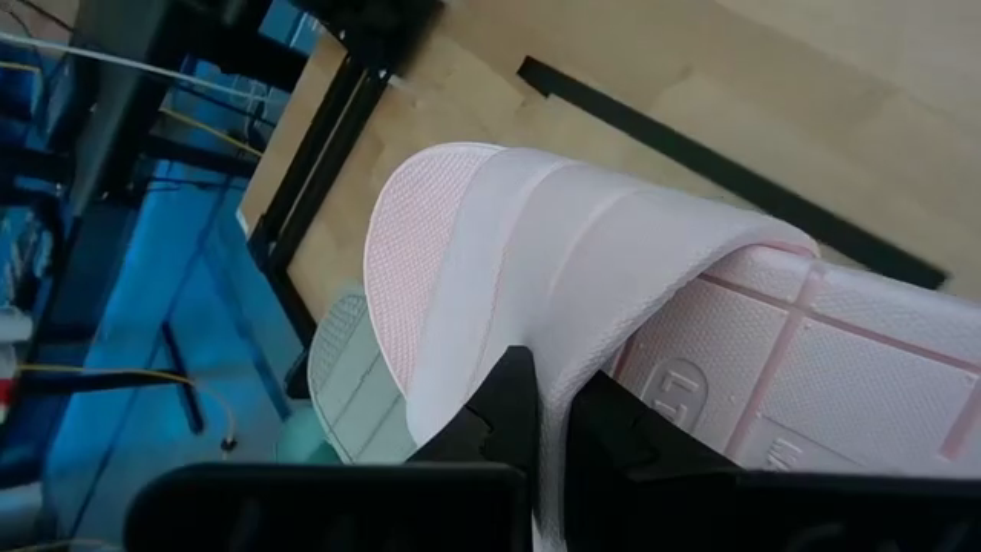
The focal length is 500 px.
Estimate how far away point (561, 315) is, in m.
0.095
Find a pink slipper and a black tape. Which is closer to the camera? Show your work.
Pink slipper: pixel (615, 292), depth ≈ 8.7 cm
Black tape: pixel (721, 169), depth ≈ 38.1 cm
Compare the depths: 8.7 < 38.1
Answer: pink slipper
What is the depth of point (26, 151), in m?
0.877
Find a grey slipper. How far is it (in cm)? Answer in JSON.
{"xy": [351, 382], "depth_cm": 29.1}
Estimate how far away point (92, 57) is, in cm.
80.8
